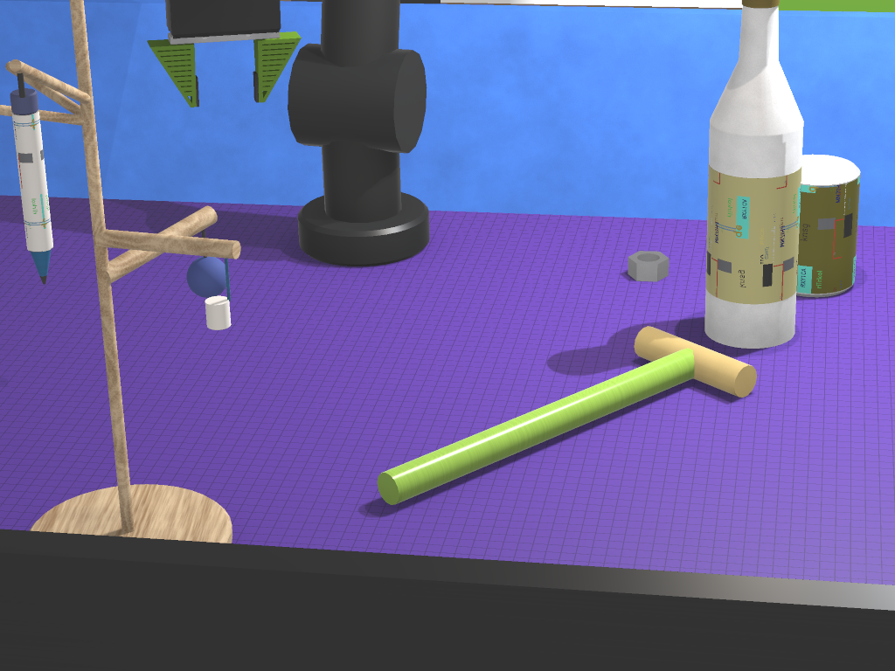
I'm wondering how far the marker near [32, 178] is from the cap near [218, 313].
A. 1.1 ft B. 0.6 ft
Answer: B.
Which is farther from the spot the photo was taken from, the cap near [218, 313] or the nut near [648, 266]?
A. the nut B. the cap
Answer: A.
Estimate the true distance between the nut near [648, 266] and the can near [828, 225].
A. 0.3 ft B. 0.5 ft
Answer: B.
What's the z-distance of the can near [828, 225] from the camera?
A. 1.3 ft B. 0.6 ft C. 2.8 ft D. 6.1 ft
Answer: D.
Is the marker near [32, 178] out past 6 ft from the camera?
A. Yes B. No
Answer: B.
At what distance from the camera does pixel [751, 302] appear?
A. 1.4 ft B. 2.8 ft C. 5.8 ft D. 11.9 ft
Answer: C.
